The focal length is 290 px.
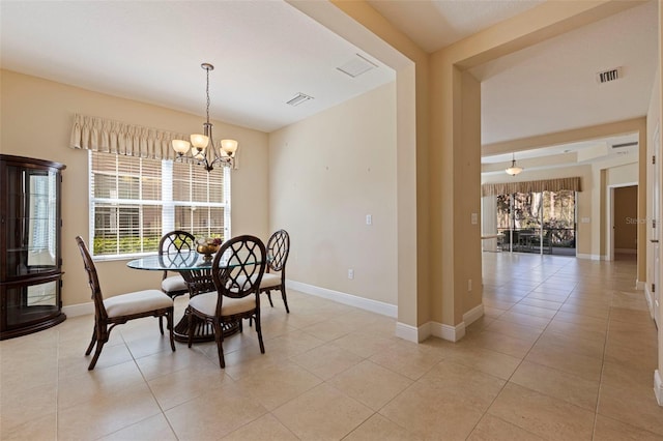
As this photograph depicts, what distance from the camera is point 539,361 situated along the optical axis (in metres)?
2.41

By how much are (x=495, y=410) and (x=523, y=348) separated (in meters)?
1.11

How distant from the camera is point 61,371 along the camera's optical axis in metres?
2.31

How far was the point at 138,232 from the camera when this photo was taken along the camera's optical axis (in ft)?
13.8

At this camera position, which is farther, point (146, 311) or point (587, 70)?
point (587, 70)

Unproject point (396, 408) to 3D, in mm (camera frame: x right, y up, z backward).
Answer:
(408, -1185, -1837)

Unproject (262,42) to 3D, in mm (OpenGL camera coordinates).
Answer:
(-654, 1687, -2768)

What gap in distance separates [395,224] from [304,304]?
5.64 ft

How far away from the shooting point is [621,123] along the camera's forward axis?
4805 mm

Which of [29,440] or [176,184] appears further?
[176,184]

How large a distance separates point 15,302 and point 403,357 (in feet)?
13.2

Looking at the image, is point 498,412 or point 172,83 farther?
point 172,83

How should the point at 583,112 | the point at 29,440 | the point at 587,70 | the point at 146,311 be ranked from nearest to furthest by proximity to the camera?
the point at 29,440 < the point at 146,311 < the point at 587,70 < the point at 583,112

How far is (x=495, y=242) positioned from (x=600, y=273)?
14.6 ft

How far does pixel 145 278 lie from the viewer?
4.16 metres

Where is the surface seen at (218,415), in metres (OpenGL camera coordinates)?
(-0.69, -1.19, -1.78)

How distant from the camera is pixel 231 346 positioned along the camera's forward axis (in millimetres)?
2762

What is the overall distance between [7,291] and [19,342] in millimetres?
565

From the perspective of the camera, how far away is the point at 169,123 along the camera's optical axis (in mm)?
4379

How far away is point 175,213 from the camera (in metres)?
4.52

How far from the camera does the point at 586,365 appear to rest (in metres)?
2.33

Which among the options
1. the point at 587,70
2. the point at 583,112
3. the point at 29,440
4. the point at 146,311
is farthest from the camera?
the point at 583,112

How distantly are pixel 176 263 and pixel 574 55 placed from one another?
443cm
